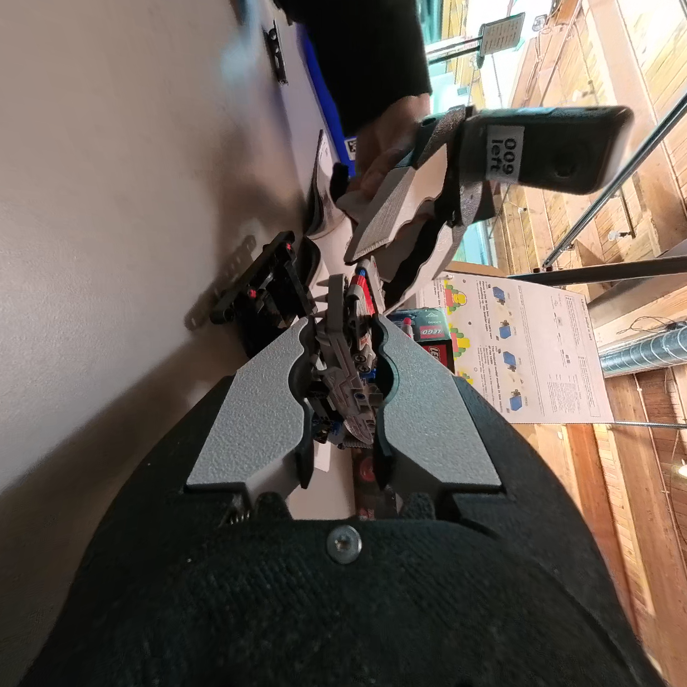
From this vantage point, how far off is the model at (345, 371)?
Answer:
Close to 0.149 meters.
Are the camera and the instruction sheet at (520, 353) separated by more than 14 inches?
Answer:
yep
